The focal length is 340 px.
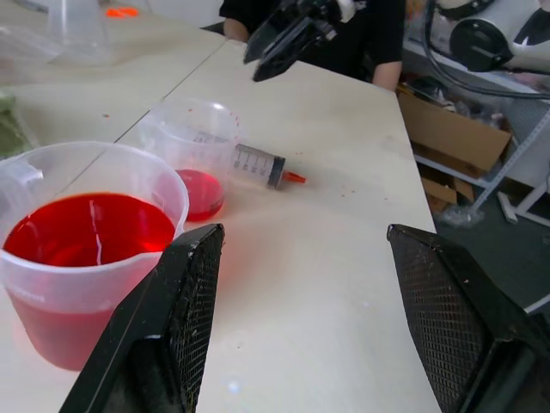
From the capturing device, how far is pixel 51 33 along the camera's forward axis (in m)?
0.46

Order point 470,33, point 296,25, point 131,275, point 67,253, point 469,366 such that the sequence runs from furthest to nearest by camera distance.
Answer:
1. point 470,33
2. point 296,25
3. point 67,253
4. point 131,275
5. point 469,366

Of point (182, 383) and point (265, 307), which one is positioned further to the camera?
point (265, 307)

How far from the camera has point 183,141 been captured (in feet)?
0.85

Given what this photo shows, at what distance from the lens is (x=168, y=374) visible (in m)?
0.06

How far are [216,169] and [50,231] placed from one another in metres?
0.13

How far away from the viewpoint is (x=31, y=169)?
0.19 m

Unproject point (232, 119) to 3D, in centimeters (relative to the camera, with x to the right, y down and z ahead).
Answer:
(-3.7, -8.2, 30.8)

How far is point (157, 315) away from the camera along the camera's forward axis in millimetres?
60

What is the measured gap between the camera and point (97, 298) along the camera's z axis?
0.16 m

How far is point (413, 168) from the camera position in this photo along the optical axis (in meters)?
0.52

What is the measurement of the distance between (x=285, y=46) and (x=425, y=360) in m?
0.25

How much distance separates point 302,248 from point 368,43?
2.940ft

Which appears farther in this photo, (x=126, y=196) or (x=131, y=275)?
(x=126, y=196)

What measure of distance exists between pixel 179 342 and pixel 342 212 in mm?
338

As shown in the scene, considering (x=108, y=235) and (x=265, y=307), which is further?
(x=265, y=307)

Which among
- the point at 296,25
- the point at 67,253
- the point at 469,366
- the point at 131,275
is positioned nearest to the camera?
the point at 469,366

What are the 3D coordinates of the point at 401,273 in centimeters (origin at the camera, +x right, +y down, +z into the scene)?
(3.6, 1.8, 9.4)

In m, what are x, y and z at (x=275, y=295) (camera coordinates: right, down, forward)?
(0.002, 0.071, 0.280)

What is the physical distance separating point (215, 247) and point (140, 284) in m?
0.03

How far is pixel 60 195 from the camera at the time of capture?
0.664 feet

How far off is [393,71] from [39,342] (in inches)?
40.65

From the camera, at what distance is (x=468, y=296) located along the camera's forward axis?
64 millimetres
